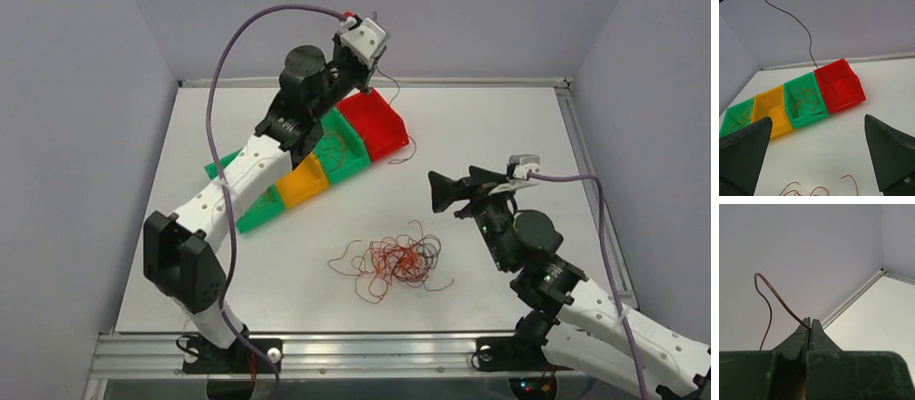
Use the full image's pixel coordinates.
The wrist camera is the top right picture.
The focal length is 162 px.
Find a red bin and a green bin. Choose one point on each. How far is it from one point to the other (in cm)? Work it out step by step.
Red bin: pixel (840, 85), depth ~ 59.2 cm
Green bin: pixel (804, 104), depth ~ 59.2 cm
Gap in the image plane ~ 15.0 cm
Depth gap = 59.2 - 59.2 = 0.0 cm
Total distance = sqrt(gap in the image plane**2 + depth gap**2) = sqrt(15.0**2 + 0.0**2) = 15.0 cm
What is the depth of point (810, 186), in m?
0.390
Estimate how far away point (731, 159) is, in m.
0.084
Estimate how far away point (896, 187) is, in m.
0.085
